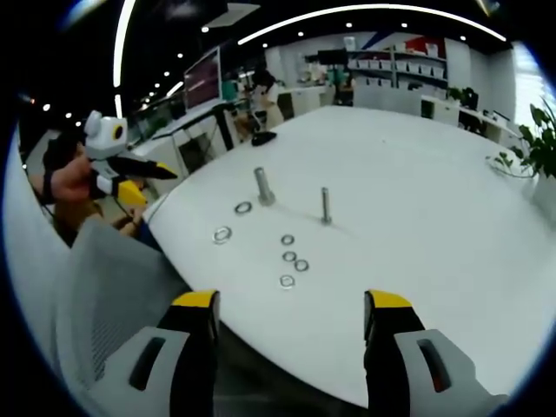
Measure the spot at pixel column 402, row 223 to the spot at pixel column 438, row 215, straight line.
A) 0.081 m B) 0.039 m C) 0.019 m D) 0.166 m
A
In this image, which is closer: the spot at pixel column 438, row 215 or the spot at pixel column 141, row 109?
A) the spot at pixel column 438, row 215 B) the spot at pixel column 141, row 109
A
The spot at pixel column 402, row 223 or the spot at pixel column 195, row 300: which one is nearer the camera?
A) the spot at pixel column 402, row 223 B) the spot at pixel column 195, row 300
B
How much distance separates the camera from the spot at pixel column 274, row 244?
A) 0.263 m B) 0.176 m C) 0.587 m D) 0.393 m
A
